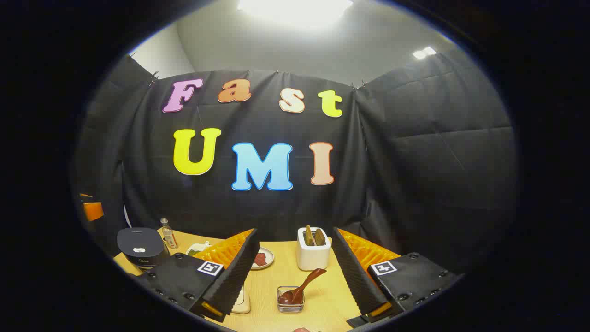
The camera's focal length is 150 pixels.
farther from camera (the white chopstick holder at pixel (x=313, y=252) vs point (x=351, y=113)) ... point (x=351, y=113)
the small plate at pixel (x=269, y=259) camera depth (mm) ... 565
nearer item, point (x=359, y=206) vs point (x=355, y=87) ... point (x=359, y=206)
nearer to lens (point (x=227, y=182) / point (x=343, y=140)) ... point (x=227, y=182)
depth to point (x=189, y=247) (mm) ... 527
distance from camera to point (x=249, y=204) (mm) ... 830
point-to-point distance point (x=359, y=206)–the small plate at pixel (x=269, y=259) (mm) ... 741
